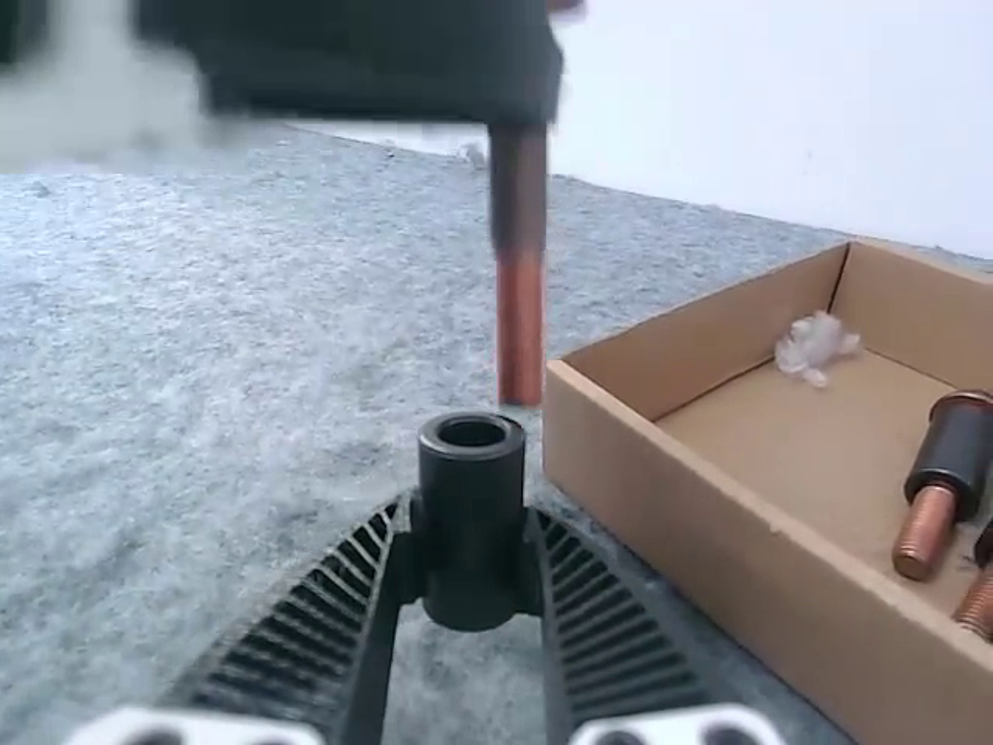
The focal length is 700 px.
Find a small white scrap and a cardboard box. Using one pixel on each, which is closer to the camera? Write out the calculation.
Small white scrap: at (818, 340), depth ~ 25.1 cm
Cardboard box: at (742, 503), depth ~ 13.6 cm
Compare the depths: 13.6 < 25.1
Closer to the camera: cardboard box
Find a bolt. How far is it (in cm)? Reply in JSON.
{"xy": [947, 481], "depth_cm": 18.5}
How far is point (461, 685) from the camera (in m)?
0.15
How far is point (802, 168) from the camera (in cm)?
40.6
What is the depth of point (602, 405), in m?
0.16
